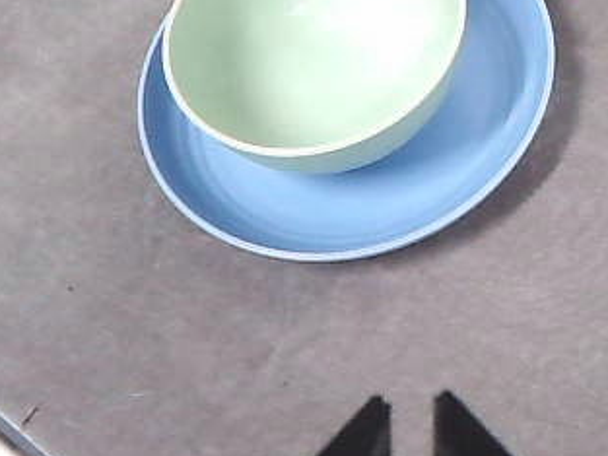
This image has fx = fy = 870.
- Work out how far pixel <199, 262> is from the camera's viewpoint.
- 41.3 centimetres
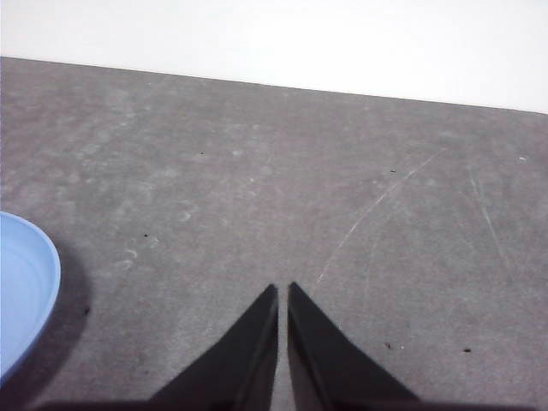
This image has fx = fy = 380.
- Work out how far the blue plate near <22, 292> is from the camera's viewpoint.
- 25.5 centimetres
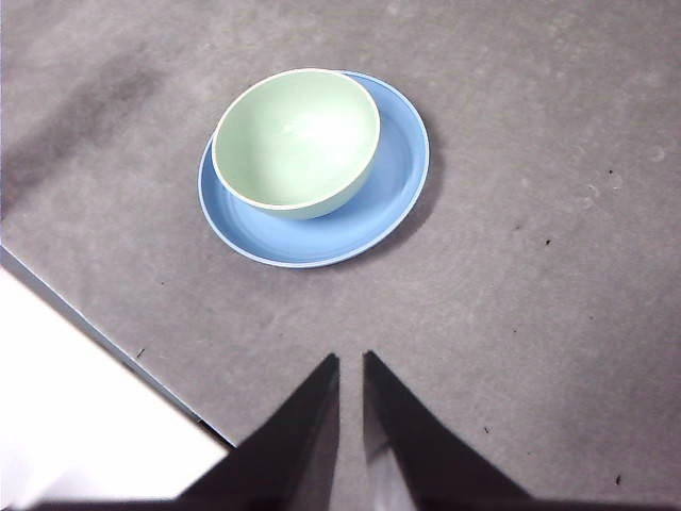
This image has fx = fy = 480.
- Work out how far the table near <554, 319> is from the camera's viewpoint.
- 34.2 centimetres
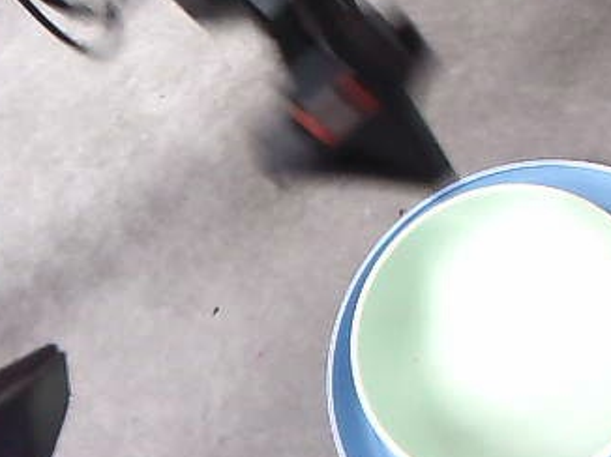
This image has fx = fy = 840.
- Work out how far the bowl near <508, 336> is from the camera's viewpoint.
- 40.6 centimetres
